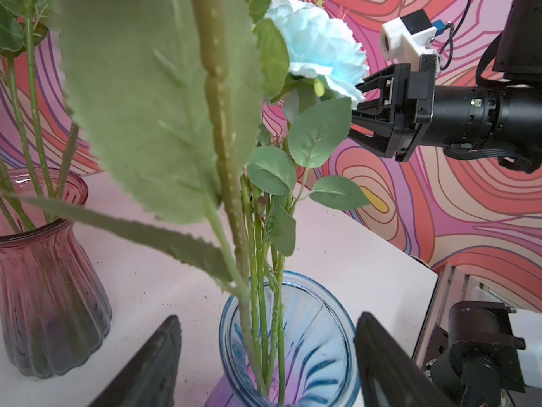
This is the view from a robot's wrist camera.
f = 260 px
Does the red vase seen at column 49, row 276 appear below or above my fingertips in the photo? Above.
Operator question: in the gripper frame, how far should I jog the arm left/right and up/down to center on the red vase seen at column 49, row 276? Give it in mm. 208mm to the left, then 101mm down.
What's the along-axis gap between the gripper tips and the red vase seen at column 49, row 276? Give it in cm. 12.8cm.
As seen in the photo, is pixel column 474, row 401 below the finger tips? Yes.
